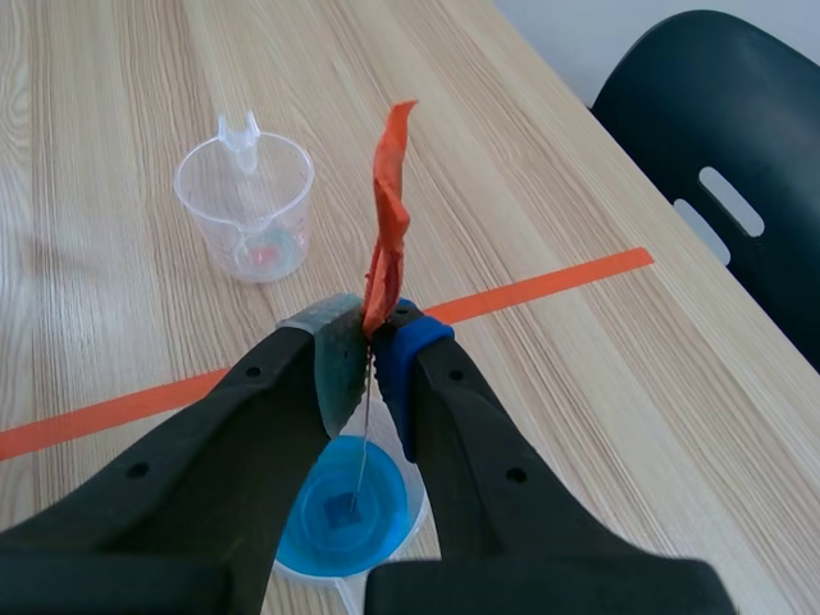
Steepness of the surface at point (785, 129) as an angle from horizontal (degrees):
58
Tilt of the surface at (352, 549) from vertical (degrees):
59
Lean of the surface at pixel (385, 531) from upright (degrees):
58
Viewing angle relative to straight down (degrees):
33
